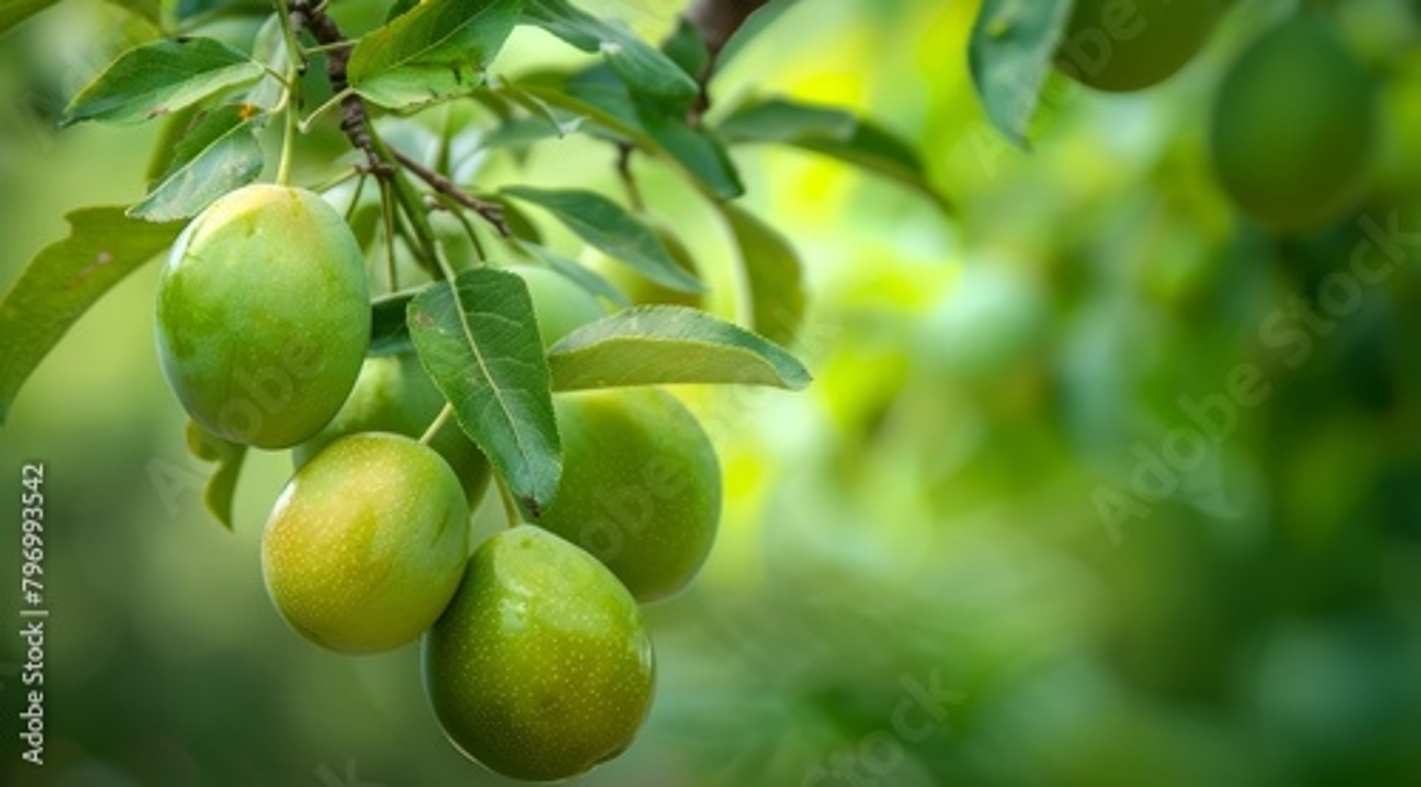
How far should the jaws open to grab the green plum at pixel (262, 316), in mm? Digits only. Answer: 35
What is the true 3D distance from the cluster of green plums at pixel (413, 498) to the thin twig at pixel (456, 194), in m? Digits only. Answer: 0.084
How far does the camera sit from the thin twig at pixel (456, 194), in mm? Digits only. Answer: 579
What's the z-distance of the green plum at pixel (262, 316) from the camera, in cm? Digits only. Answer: 50.6
